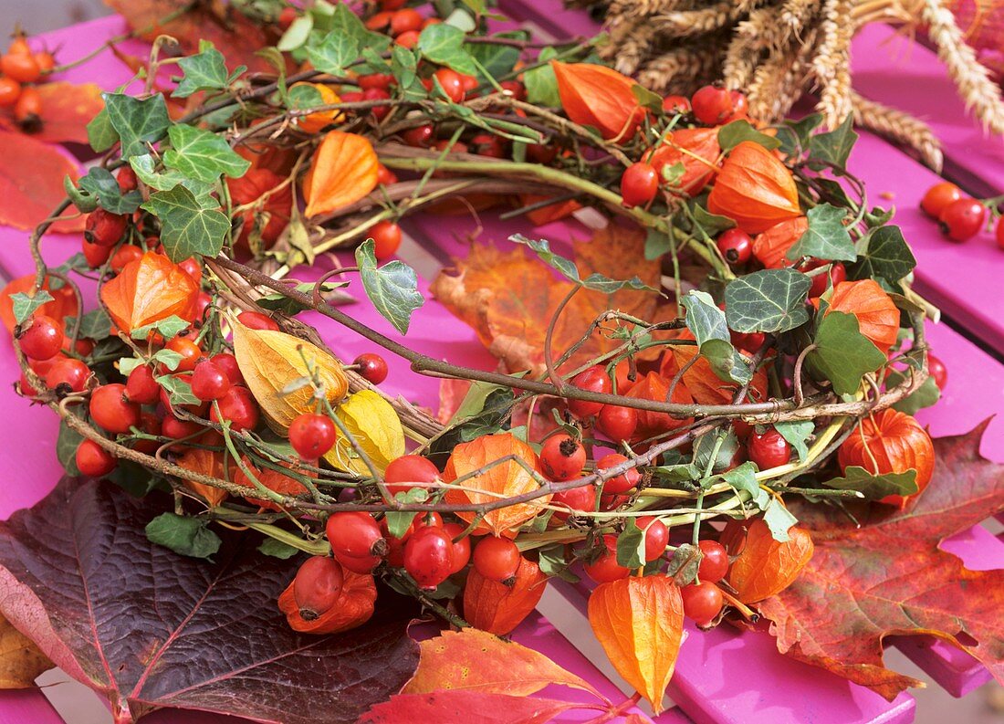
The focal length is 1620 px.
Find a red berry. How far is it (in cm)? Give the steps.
Location: (429, 556)
Endpoints: (427, 590), (430, 525)
Size in pixels = sqrt((430 - 427)^2 + (590 - 525)^2) = 65 px
Physical size ≈ 2.7 cm
Distance from the camera = focal length * physical size / size in pixels = 1620 * 2.7 / 65 = 67.3 cm
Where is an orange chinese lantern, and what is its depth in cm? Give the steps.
Location: (890, 449)
Endpoints: (847, 438), (934, 461)
Size in pixels = sqrt((934 - 847)^2 + (461 - 438)^2) = 90 px
Physical size ≈ 4.4 cm
Distance from the camera = focal length * physical size / size in pixels = 1620 * 4.4 / 90 = 79.2 cm
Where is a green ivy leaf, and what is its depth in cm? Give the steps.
Location: (715, 338)
Endpoints: (689, 292), (741, 383)
Size in pixels = sqrt((741 - 689)^2 + (383 - 292)^2) = 105 px
Physical size ≈ 4.8 cm
Distance from the camera = focal length * physical size / size in pixels = 1620 * 4.8 / 105 = 74.1 cm
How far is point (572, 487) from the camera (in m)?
0.689
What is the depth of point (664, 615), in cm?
71.7
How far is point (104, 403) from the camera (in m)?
0.751
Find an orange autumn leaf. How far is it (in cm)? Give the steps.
Location: (486, 666)
Endpoints: (420, 661), (601, 695)
Size in pixels = sqrt((601 - 420)^2 + (695 - 661)^2) = 184 px
Physical size ≈ 8.2 cm
Distance from the camera = focal length * physical size / size in pixels = 1620 * 8.2 / 184 = 72.2 cm
